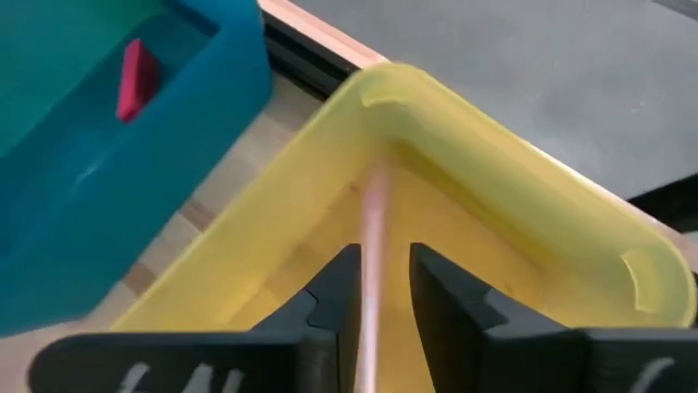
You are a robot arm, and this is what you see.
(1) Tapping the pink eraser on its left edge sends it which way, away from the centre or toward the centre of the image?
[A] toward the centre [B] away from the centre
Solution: A
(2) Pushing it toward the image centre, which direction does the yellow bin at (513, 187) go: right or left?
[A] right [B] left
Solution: B
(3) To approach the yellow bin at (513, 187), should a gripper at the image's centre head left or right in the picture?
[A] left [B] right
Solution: B
